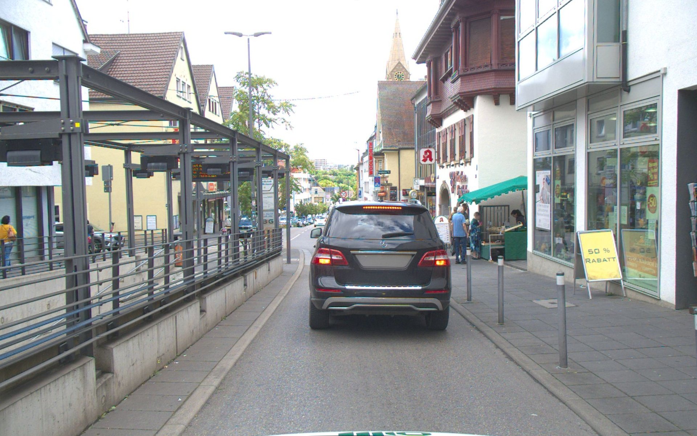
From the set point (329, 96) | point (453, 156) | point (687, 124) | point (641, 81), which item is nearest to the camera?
point (687, 124)

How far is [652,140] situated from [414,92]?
172ft

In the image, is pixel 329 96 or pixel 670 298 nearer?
pixel 670 298

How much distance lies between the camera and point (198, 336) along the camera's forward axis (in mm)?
7029

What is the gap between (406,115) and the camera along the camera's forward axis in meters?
59.1

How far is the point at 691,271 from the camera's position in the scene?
28.4ft

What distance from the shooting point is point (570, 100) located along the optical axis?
41.1 ft

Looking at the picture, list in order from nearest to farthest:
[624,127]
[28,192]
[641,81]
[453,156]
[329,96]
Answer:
[641,81]
[624,127]
[28,192]
[453,156]
[329,96]

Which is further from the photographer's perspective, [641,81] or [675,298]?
[641,81]

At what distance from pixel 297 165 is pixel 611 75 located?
15.3 metres

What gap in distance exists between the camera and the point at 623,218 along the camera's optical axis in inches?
408

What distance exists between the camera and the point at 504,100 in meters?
21.2

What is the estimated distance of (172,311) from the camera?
6.23 metres

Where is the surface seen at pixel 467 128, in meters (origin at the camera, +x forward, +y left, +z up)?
(23.34, -4.50, 3.27)

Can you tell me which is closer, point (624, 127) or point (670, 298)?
point (670, 298)

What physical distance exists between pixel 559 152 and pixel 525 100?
1404 millimetres

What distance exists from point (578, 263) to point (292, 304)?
17.2 feet

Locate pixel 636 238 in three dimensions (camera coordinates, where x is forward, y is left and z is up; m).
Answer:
(10.50, -5.06, -0.41)

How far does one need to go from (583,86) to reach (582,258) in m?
2.95

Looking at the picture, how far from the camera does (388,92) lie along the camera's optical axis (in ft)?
198

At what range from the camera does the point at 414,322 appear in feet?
25.9

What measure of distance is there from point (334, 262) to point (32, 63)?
4.12 m

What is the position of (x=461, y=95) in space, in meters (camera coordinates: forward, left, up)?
(21.56, -3.94, 4.15)
